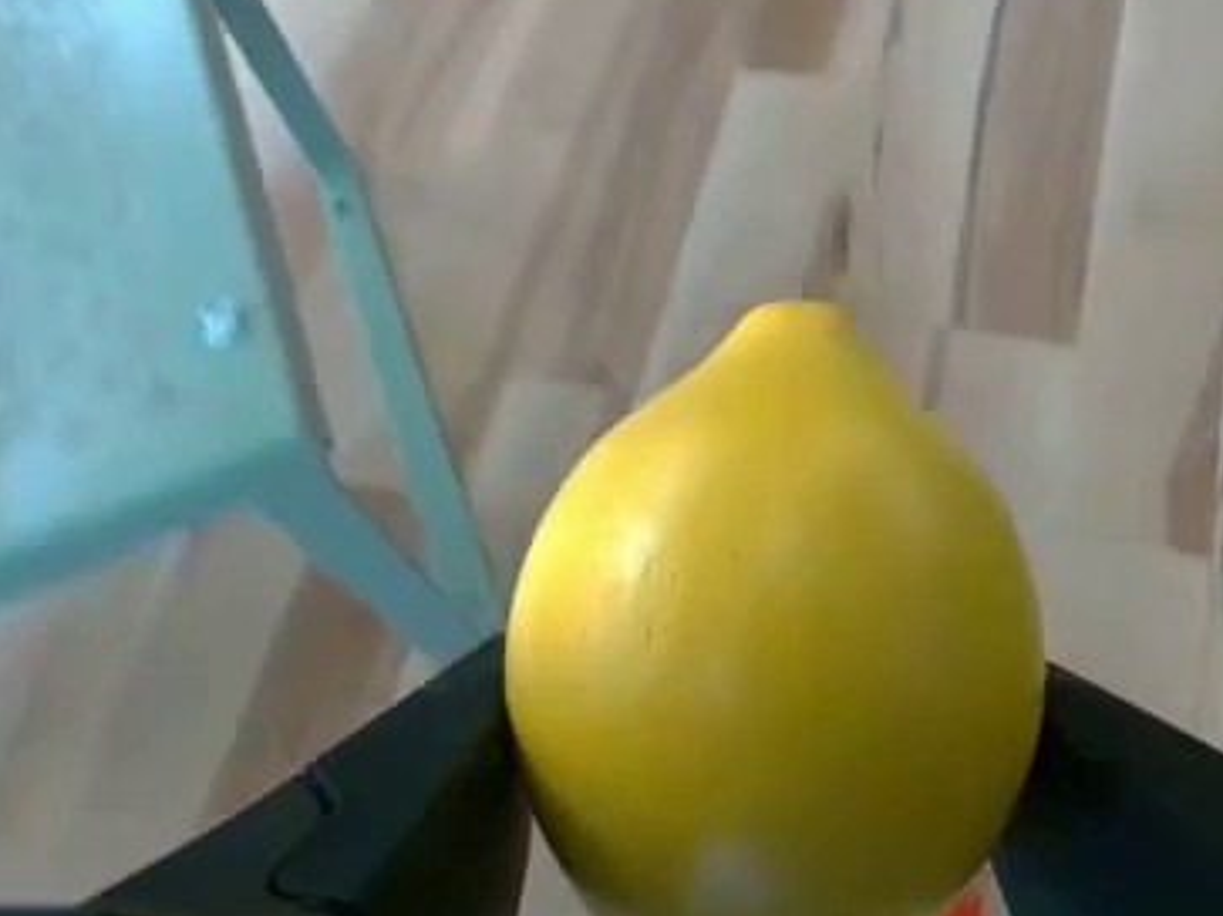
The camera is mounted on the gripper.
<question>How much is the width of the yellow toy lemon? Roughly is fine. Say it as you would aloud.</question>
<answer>forty-four millimetres</answer>
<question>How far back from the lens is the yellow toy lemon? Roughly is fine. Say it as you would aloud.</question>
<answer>seventy-six millimetres</answer>
